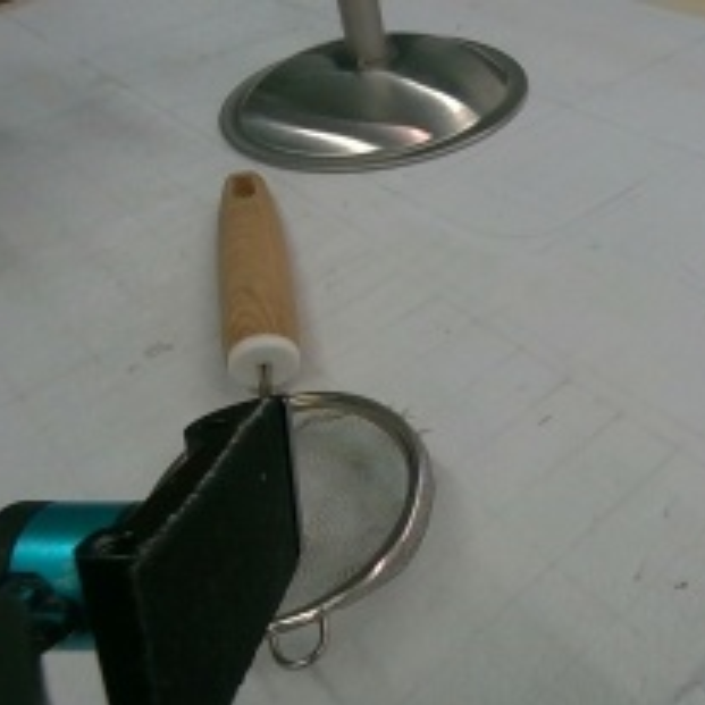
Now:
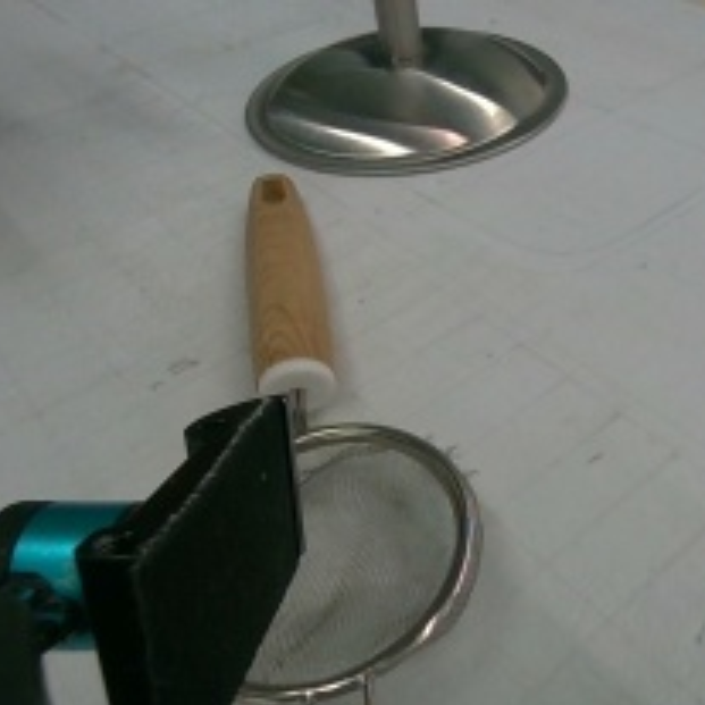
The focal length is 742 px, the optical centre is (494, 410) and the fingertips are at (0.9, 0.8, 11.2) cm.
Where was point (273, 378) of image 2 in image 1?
[240, 353]
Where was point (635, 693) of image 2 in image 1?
[576, 625]
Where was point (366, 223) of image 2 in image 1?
[333, 215]
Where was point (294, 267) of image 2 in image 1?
[262, 255]
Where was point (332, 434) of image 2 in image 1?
[296, 401]
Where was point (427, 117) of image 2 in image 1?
[392, 116]
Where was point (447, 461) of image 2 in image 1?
[403, 423]
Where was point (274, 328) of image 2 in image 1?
[241, 308]
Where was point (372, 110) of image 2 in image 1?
[340, 111]
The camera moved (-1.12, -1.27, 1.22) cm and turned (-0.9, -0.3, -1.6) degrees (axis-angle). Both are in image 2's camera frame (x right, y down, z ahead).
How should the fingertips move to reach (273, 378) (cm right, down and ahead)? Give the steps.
Same point in image 1: (240, 353)
Lens distortion: small
Without the rotation = (240, 353) rotated by (0.9, 0.3, 1.6) degrees = (246, 334)
Disparity in y = 334 − 378 = -44 px
Pixels from centre = 334 − 410 = -76 px
Depth = (focal length × move down − pixels from centre × move ahead) / disparity = (742 × (-1.27) − (-76) × 1.22) / (-44) = (-942.34 − (-92.72)) / (-44) = -849.62 / (-44) = 19.3 cm
Right of the camera = (x − centre x) × depth / focal length = (273 − 494) × 19.3 / 742 = -5.7 cm
Down from the camera = (y − centre y) × depth / focal length = (378 − 410) × 19.3 / 742 = -0.8 cm
Offset = (right, down, depth) − fingertips = (-5.7, -0.8, 19.3) − (0.9, 0.8, 11.2) = (-6.6, -1.6, 8.1) cm
Between the fingers? no
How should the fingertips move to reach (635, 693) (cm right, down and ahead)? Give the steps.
Same point in image 1: (576, 625)
Lens distortion: small
Without the rotation = (576, 625) rotated by (0.9, 0.3, 1.6) degrees = (574, 615)
Disparity in y = 615 − 693 = -78 px
Pixels from centre = 615 − 410 = 205 px
Depth = (focal length × move down − pixels from centre × move ahead) / disparity = (742 × (-1.27) − 205 × 1.22) / (-78) = (-942.34 − 250.1) / (-78) = -1192.44 / (-78) = 15.3 cm
Right of the camera = (x − centre x) × depth / focal length = (635 − 494) × 15.3 / 742 = 2.9 cm
Down from the camera = (y − centre y) × depth / focal length = (693 − 410) × 15.3 / 742 = 5.8 cm
Offset = (right, down, depth) − fingertips = (2.9, 5.8, 15.3) − (0.9, 0.8, 11.2) = (2.0, 5.0, 4.1) cm
Between the fingers? no
